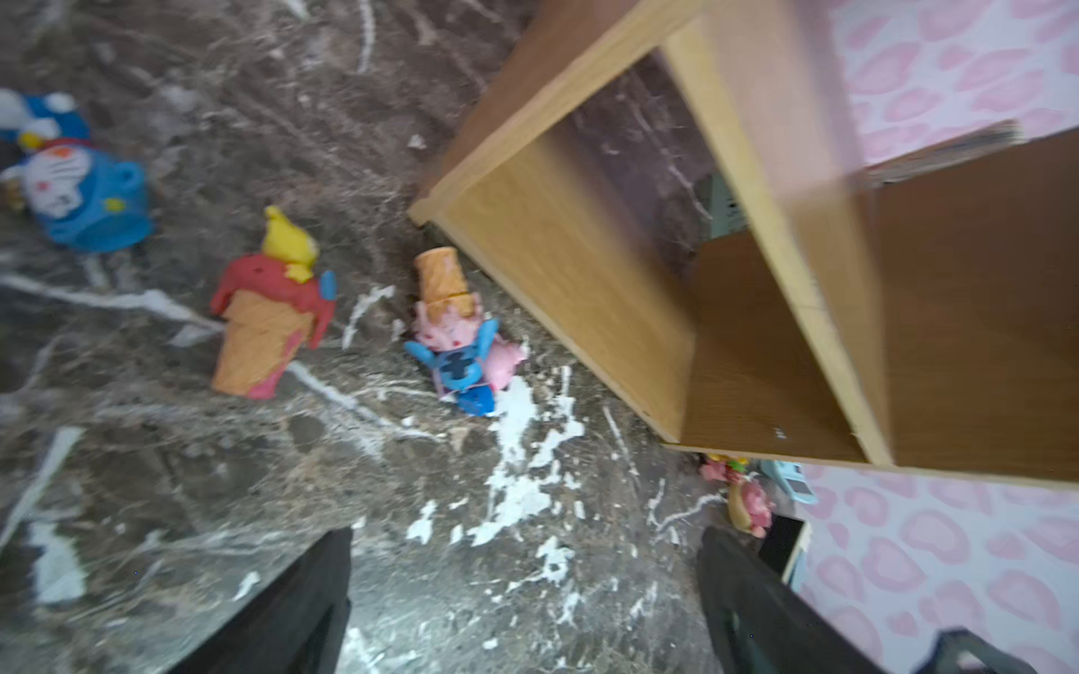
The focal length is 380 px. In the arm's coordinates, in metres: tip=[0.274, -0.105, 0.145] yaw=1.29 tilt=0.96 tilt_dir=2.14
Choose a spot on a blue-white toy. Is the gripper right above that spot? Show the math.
Blue-white toy: at (84, 192)
Spot straight below the gripper: (345, 483)
Offset right in the image ≈ -0.099 m
Offset up in the image ≈ 0.099 m
Image right, in the arm's axes = (cos(yaw), sin(yaw)) = (cos(1.29), sin(1.29)) = (0.277, 0.961)
Image up, in the arm's axes = (-sin(yaw), cos(yaw)) = (-0.961, 0.277)
Move = offset right · image right + offset up · image up = -0.099 · (0.277, 0.961) + 0.099 · (-0.961, 0.277) = (-0.123, -0.068) m
Target = tip + move = (0.274, -0.105) + (-0.123, -0.068) = (0.151, -0.173) m
Length of the move = √((-0.123)² + (-0.068)²) = 0.141 m
Lined up (within 0.02 m)? 0.141 ≥ 0.02, so no
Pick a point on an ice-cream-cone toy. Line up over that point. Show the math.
Ice-cream-cone toy: at (271, 300)
Spot straight below the gripper: (345, 483)
Offset right in the image ≈ -0.044 m
Offset up in the image ≈ 0.075 m
Image right, in the arm's axes = (cos(yaw), sin(yaw)) = (cos(1.29), sin(1.29)) = (0.277, 0.961)
Image up, in the arm's axes = (-sin(yaw), cos(yaw)) = (-0.961, 0.277)
Move = offset right · image right + offset up · image up = -0.044 · (0.277, 0.961) + 0.075 · (-0.961, 0.277) = (-0.084, -0.022) m
Target = tip + move = (0.274, -0.105) + (-0.084, -0.022) = (0.190, -0.127) m
Length of the move = √((-0.084)² + (-0.022)²) = 0.087 m
Lined up before moving (within 0.02 m)? 0.087 ≥ 0.02, so no
